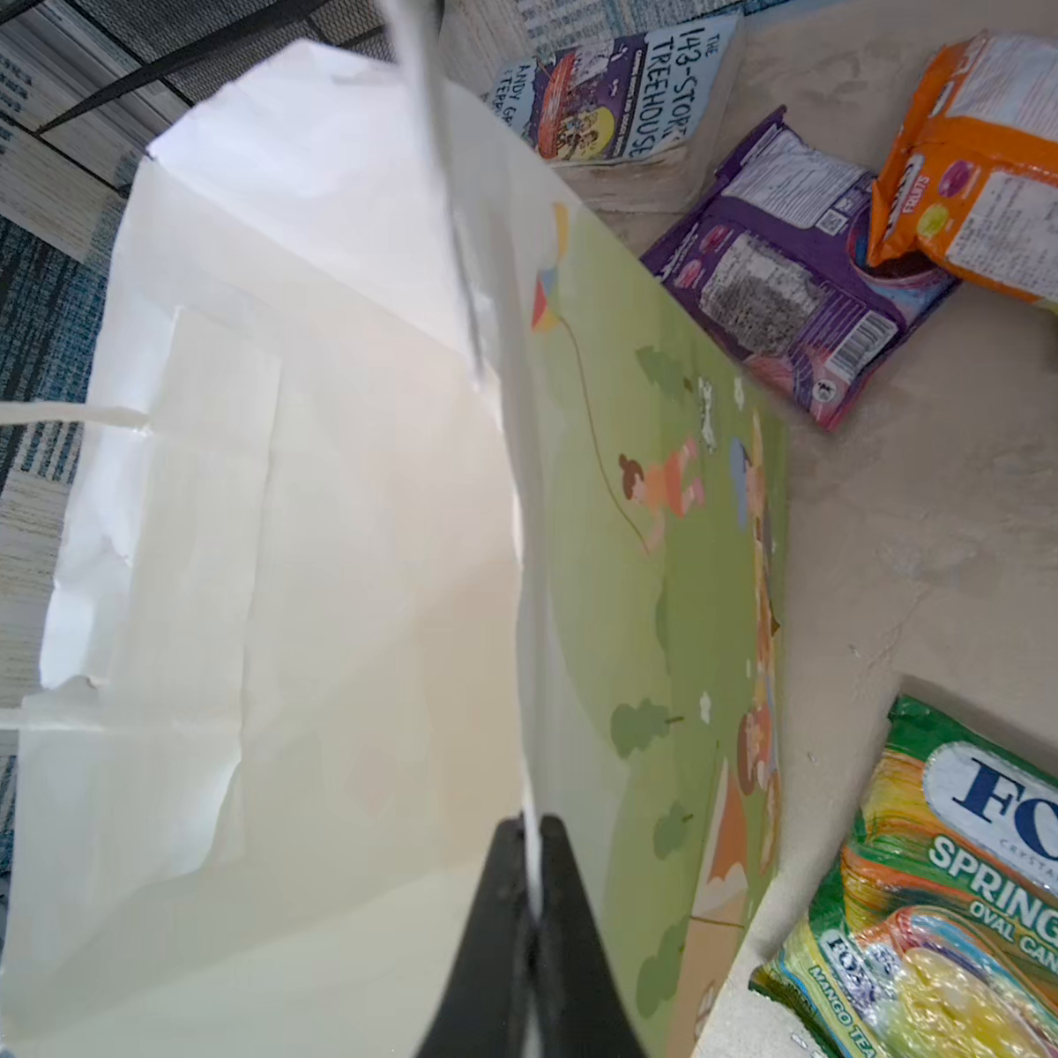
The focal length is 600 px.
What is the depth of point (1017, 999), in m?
0.217
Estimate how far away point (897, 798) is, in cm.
25.3
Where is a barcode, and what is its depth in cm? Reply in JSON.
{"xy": [868, 336], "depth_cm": 30.7}
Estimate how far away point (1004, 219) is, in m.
0.282
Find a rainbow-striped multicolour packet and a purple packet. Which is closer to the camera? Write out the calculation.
Rainbow-striped multicolour packet: at (1009, 927), depth ≈ 22.3 cm
Purple packet: at (757, 262), depth ≈ 33.2 cm
Depths: 22.3 < 33.2
Closer to the camera: rainbow-striped multicolour packet
